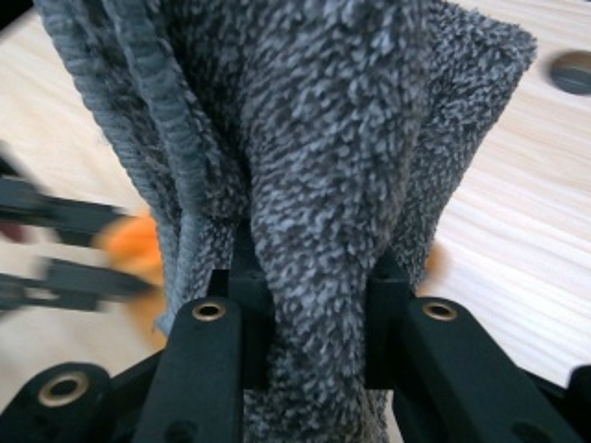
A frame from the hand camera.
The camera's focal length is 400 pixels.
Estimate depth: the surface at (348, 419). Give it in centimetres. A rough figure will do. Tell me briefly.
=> The depth of the surface at (348, 419) is 8 centimetres.
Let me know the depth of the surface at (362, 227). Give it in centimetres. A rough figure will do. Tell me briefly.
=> From where the picture was taken, the surface at (362, 227) is about 7 centimetres away.
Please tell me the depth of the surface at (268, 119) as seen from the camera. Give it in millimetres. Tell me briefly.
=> From the viewpoint of this photo, the surface at (268, 119) is 71 millimetres away.
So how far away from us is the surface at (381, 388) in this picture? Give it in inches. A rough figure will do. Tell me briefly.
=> From where the picture was taken, the surface at (381, 388) is about 3 inches away.
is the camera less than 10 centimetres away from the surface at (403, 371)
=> yep
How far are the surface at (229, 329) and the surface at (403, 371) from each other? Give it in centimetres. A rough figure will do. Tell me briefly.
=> A string stretched from the surface at (229, 329) to the surface at (403, 371) would measure 3 centimetres.
